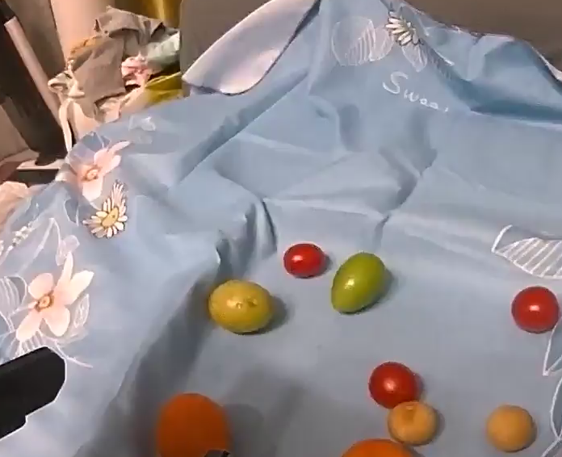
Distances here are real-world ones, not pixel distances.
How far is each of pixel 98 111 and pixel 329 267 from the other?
1.808 feet

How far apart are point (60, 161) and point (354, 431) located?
55.46 inches

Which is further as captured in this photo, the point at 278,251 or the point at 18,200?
the point at 18,200

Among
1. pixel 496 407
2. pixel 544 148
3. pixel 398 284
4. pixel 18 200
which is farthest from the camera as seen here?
pixel 18 200

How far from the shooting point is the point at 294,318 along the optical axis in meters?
0.346

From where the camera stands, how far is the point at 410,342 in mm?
311

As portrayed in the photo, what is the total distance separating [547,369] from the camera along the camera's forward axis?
27.2 centimetres

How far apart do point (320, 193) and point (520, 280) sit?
0.175 metres

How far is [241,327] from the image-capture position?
33.2 cm

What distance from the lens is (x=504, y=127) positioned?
20.69 inches

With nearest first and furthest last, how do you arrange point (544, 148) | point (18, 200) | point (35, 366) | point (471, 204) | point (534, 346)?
1. point (35, 366)
2. point (534, 346)
3. point (471, 204)
4. point (544, 148)
5. point (18, 200)

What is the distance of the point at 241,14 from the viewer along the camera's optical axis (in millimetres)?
682

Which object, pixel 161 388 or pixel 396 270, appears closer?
pixel 161 388

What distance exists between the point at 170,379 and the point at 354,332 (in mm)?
128

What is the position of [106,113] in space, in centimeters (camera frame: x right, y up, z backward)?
(-28.7, 19.1, -75.9)

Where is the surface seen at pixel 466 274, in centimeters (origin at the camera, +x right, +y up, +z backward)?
(13.3, -3.1, -34.0)

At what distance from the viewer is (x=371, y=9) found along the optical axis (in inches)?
23.13

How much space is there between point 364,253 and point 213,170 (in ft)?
0.640

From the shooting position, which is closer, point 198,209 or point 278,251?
point 278,251

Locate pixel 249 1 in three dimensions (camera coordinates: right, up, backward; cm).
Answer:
(-6.2, 33.2, -67.6)

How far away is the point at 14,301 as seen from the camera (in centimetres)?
41.9

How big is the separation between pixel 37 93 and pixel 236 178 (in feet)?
3.764

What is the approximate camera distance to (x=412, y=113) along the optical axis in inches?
21.87
